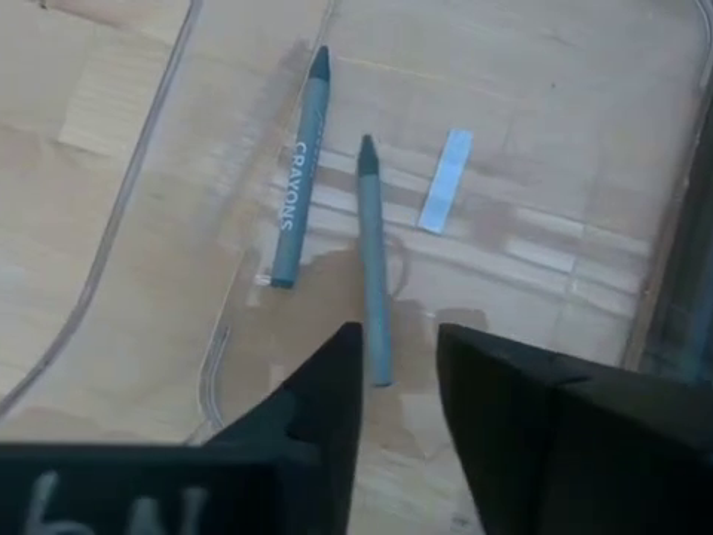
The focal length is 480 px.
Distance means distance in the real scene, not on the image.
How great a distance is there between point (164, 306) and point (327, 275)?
61 millimetres

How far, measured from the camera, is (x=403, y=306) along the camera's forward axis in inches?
6.96

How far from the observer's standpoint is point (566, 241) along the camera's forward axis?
180 millimetres

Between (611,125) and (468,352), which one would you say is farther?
(611,125)

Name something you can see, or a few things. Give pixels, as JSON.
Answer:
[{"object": "clear bin", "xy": [147, 193]}]

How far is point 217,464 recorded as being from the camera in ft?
0.113

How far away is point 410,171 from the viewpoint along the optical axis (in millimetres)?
179

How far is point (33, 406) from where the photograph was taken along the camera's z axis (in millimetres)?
171

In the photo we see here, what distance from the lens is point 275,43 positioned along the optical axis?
182mm

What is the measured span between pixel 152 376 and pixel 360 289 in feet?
0.268

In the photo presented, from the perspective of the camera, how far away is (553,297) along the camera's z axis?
0.179 meters

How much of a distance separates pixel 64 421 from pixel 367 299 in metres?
0.118

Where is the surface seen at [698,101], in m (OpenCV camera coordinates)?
(0.130, -0.063, 0.184)

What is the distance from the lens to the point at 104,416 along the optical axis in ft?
0.565

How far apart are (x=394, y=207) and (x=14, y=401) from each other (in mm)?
154

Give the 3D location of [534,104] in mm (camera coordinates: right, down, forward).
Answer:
(67, -61, 182)

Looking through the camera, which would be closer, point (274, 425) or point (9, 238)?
point (274, 425)

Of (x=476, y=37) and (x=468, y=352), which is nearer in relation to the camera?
(x=468, y=352)
